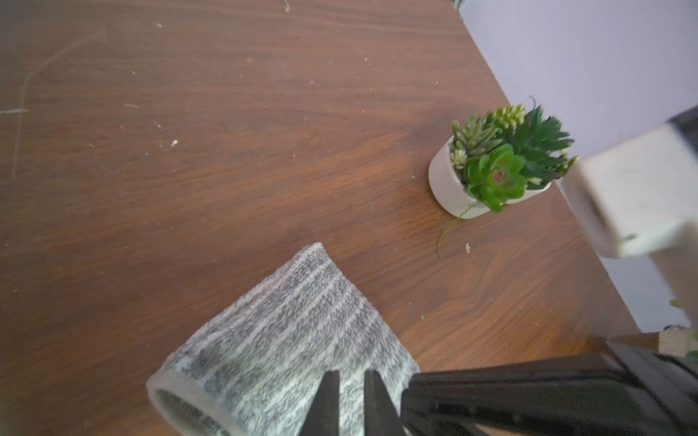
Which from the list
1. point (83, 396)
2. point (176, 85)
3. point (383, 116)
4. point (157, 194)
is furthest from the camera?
point (383, 116)

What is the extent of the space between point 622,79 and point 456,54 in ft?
0.744

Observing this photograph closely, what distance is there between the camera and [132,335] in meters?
0.145

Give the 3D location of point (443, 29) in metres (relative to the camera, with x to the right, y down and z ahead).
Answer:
(0.165, -0.317, 0.422)

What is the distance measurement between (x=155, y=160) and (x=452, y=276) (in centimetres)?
28.2

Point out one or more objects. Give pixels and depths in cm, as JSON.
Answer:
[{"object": "dishcloth", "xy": [288, 339], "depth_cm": 14.7}]

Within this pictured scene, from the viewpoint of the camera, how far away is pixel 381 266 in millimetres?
228

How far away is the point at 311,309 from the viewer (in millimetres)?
162

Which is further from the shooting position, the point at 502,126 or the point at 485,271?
the point at 485,271

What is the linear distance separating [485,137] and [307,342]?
0.748ft

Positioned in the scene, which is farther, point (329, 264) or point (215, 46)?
point (215, 46)

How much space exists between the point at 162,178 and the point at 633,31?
576 mm

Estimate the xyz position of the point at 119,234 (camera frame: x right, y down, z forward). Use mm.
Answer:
(-150, 6, 160)

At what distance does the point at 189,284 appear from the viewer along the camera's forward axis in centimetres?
16.5

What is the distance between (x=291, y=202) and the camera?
0.711 ft

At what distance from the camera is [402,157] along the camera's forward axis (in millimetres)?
289

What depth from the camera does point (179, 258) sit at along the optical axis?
0.169 m

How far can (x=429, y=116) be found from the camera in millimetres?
340
